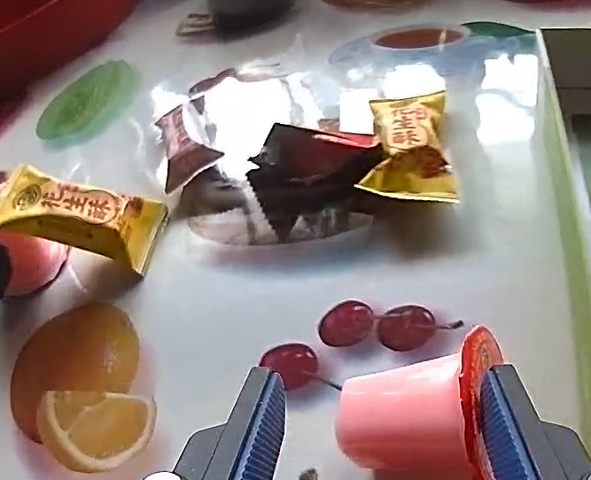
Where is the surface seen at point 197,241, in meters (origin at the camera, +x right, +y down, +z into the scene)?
(-0.043, 0.001, 0.234)

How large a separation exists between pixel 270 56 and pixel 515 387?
281mm

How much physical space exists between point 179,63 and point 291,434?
0.28m

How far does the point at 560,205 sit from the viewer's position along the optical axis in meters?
0.18

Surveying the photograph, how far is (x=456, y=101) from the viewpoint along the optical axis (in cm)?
25.7

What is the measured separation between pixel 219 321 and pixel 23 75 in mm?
337

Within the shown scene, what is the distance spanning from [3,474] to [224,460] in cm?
14.9

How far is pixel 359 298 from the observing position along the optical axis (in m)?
0.19

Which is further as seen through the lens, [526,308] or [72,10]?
[72,10]

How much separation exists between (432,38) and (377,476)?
0.834 feet

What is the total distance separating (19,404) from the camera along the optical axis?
199 mm

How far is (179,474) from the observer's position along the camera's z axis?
0.280 feet

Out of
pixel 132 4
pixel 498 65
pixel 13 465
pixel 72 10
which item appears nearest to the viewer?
pixel 13 465

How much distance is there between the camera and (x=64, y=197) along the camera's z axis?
0.22 meters

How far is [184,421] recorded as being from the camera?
0.583 feet

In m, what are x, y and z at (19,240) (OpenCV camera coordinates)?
(-0.130, 0.000, 0.232)

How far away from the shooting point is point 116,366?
0.656 ft

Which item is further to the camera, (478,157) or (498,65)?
(498,65)

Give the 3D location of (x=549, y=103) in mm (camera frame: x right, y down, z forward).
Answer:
(102, -56, 198)

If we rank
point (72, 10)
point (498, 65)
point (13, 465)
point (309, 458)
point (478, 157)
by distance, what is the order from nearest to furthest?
point (309, 458) < point (13, 465) < point (478, 157) < point (498, 65) < point (72, 10)

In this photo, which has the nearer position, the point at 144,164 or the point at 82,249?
the point at 82,249

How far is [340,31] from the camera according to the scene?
13.21 inches
